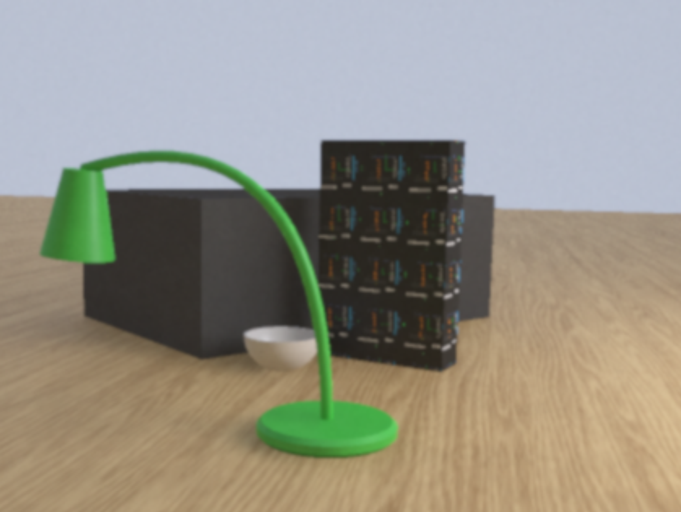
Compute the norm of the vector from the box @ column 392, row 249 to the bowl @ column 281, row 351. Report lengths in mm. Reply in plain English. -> distance from the box @ column 392, row 249 to the bowl @ column 281, row 351 is roughly 203 mm
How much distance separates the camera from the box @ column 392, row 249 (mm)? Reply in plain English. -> The box @ column 392, row 249 lies at roughly 1124 mm from the camera.
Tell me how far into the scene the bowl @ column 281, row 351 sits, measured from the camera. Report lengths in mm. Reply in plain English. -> As far as I can tell, the bowl @ column 281, row 351 is 1062 mm from the camera.
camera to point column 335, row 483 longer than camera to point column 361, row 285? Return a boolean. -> False
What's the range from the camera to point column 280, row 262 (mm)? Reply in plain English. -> Measured from the camera, point column 280, row 262 is 1215 mm away.
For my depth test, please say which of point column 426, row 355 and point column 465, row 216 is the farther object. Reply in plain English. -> In terms of distance to the camera, between point column 426, row 355 and point column 465, row 216 the larger belongs to point column 465, row 216.
